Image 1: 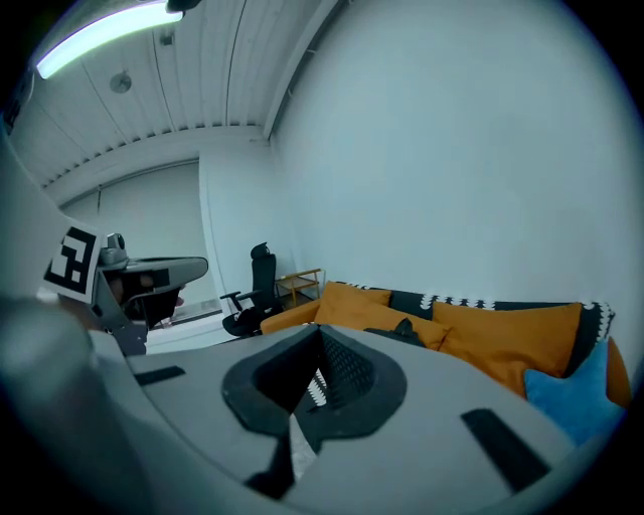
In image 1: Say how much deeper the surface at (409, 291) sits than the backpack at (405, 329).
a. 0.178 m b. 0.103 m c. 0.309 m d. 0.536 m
c. 0.309 m
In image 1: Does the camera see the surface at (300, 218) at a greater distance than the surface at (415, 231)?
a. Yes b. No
a. Yes
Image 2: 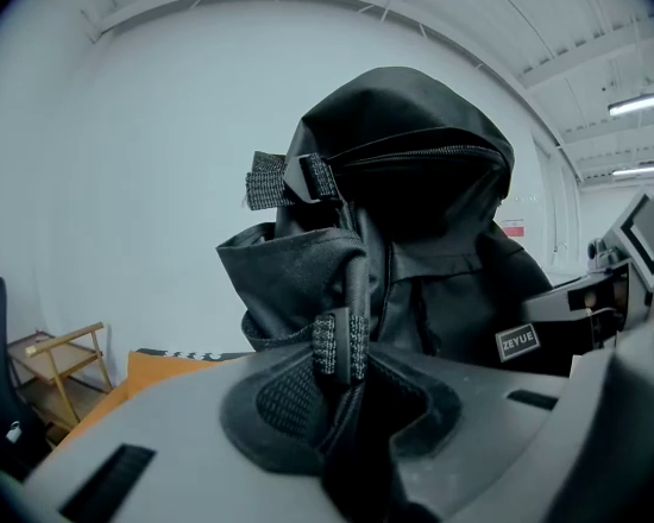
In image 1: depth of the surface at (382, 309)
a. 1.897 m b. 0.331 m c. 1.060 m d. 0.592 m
d. 0.592 m
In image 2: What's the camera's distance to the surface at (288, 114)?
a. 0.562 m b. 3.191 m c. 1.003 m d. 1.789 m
a. 0.562 m
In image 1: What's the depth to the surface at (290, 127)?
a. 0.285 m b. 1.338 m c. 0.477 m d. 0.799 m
b. 1.338 m
